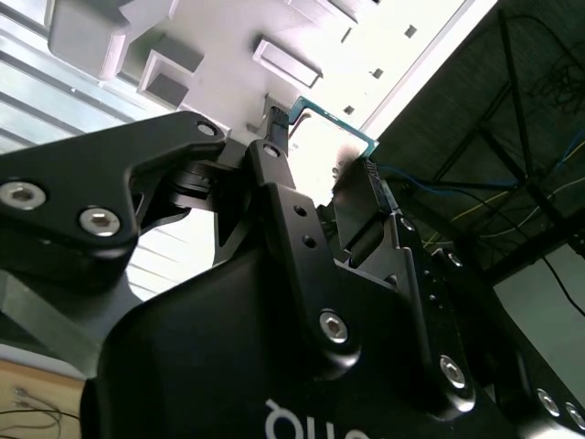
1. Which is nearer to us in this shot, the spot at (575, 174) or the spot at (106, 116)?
the spot at (106, 116)
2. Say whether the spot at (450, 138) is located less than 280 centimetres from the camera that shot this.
yes
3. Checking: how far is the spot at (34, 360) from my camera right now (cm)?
95.1 centimetres
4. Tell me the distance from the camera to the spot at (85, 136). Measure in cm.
8.1 centimetres
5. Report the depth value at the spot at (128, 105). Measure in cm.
33.3 centimetres
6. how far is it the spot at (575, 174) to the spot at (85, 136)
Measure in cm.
170.7 centimetres
